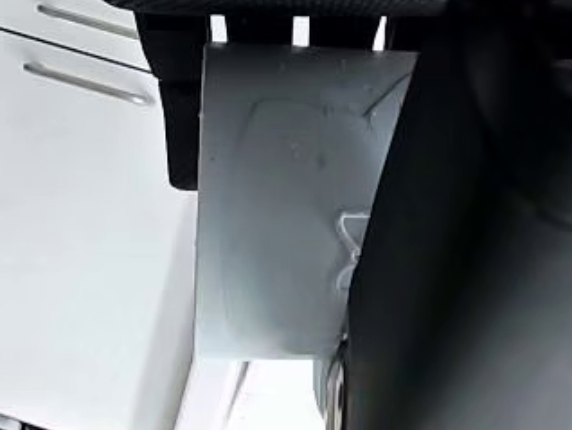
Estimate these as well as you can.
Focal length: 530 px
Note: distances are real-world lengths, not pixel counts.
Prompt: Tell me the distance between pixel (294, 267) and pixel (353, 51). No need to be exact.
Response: Around 5cm.

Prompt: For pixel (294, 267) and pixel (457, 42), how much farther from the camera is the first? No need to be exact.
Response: It's 5cm deeper.

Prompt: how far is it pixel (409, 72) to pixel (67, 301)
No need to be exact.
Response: ~59cm

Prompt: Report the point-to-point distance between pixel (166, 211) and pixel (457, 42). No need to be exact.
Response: Approximately 55cm.

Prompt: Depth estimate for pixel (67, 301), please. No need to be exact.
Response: Depth: 62cm.

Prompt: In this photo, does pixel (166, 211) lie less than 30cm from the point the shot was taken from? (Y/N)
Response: N

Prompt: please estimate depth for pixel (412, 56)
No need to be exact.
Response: About 11cm.

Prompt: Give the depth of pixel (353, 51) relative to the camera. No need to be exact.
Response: The depth is 11cm.

